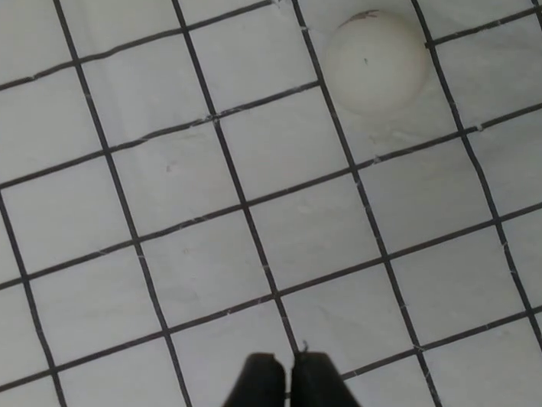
The camera sees the spot at pixel (x=62, y=350) at a depth of 27.6 cm.
The camera depth at the spot at pixel (x=150, y=123) is 28.9 cm.
The camera's distance to the spot at pixel (x=432, y=196) comes out to 28.4 cm.
The estimated distance from the spot at pixel (x=150, y=123) to the spot at pixel (x=511, y=359) is 17.6 cm.
In this image, the depth of the spot at pixel (x=480, y=96) is roughly 29.0 cm.
The camera sees the spot at pixel (x=511, y=359) at a depth of 27.6 cm.
In camera coordinates, the spot at pixel (x=374, y=145) has a depth of 28.7 cm.
